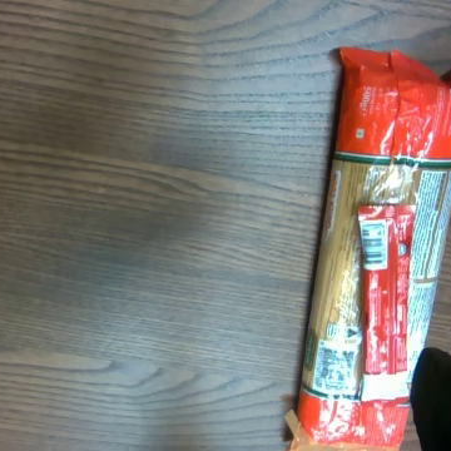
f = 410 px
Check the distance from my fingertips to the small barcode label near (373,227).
The separation between the fingertips and the small barcode label near (373,227) measures 202 millimetres.

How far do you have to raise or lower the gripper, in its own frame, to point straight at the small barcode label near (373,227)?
In gripper coordinates, the vertical correction needed to align with the small barcode label near (373,227) is 41 millimetres down.

